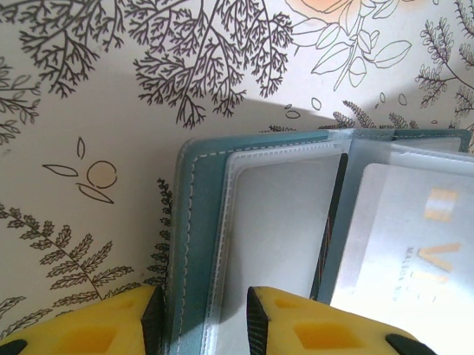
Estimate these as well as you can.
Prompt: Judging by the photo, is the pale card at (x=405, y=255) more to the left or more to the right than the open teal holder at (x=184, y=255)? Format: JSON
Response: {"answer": "right"}

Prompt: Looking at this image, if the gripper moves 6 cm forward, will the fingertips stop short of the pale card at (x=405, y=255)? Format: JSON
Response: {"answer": false}

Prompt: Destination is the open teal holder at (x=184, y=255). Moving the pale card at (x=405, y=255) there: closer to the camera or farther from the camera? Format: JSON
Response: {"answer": "closer"}

